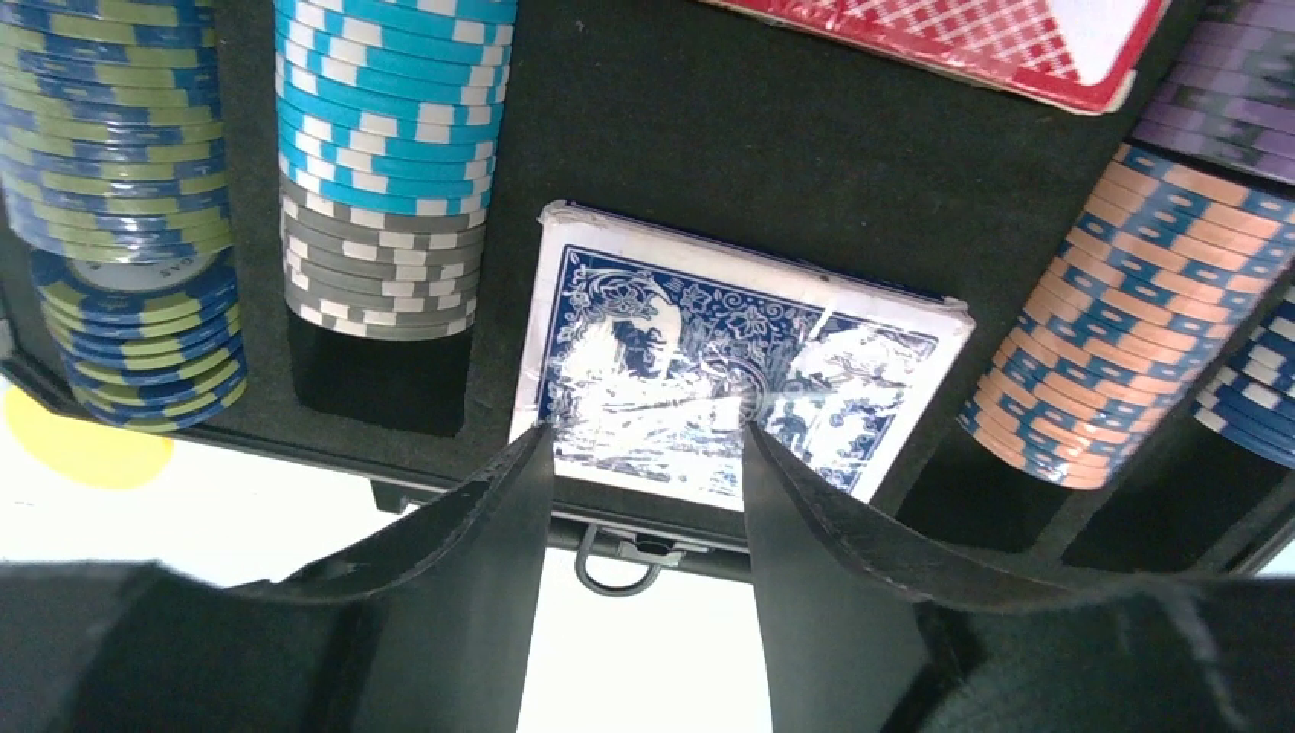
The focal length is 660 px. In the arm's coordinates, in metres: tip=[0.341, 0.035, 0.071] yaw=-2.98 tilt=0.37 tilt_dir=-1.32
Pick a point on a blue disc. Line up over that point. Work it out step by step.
Blue disc: pixel (393, 61)
Spot straight below the gripper: (646, 435)
Offset right in the image ≈ -0.040 m
Offset up in the image ≈ 0.078 m
Image right, in the arm's axes = (cos(yaw), sin(yaw)) = (cos(-2.98), sin(-2.98)) = (-0.987, -0.161)
Image up, in the arm's axes = (-sin(yaw), cos(yaw)) = (0.161, -0.987)
Move = offset right * image right + offset up * image up = -0.040 * (-0.987, -0.161) + 0.078 * (0.161, -0.987) = (0.052, -0.071) m
New position = tip + move = (0.341, 0.035) + (0.052, -0.071) = (0.393, -0.036) m
Distance to move = sqrt(0.052^2 + (-0.071)^2) = 0.088 m
Lined up to begin with (within 0.02 m)? 0.088 >= 0.02, so no
